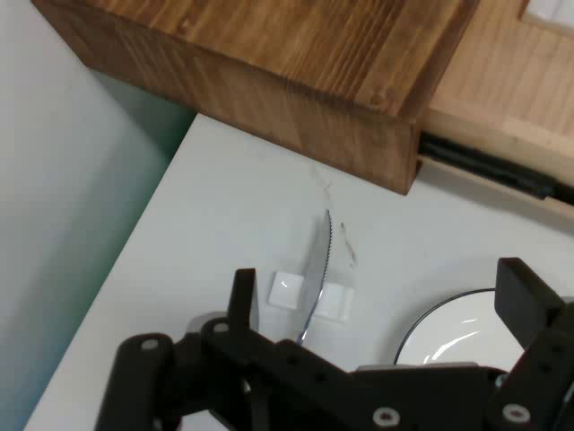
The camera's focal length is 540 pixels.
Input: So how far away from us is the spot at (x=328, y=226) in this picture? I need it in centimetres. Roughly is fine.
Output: 51 cm
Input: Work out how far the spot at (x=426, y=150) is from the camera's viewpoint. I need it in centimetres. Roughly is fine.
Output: 45 cm
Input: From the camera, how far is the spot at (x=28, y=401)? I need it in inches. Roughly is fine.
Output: 27 in
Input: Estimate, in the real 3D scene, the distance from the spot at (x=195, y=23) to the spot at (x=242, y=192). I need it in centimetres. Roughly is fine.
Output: 17 cm
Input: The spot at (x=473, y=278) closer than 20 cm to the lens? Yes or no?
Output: no
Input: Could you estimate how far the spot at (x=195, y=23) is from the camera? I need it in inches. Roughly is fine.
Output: 18 in
